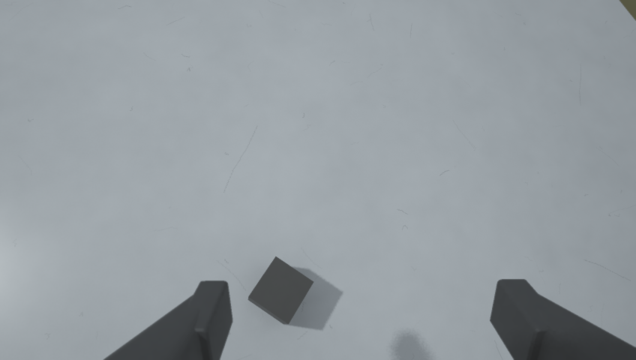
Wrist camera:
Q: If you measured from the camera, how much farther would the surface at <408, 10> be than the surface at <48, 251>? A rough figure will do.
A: Roughly 14 centimetres
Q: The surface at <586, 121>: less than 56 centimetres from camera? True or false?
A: True
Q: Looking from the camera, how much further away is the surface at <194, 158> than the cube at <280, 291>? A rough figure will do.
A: Roughly 5 centimetres
